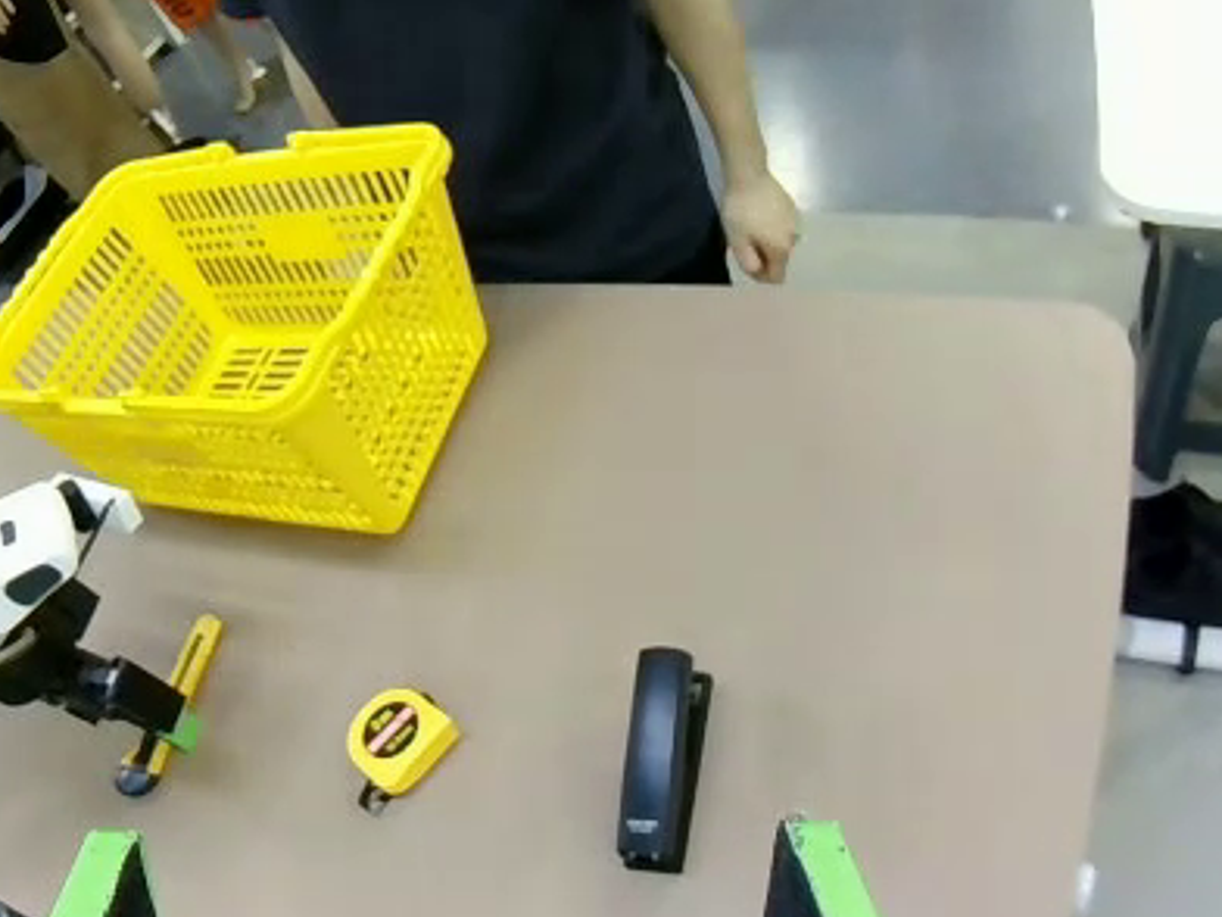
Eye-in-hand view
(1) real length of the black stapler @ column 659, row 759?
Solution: It's about 0.12 metres long.
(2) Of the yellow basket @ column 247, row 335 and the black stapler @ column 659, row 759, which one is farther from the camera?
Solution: My answer is the yellow basket.
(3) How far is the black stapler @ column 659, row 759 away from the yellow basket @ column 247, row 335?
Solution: Looks like 0.59 metres.
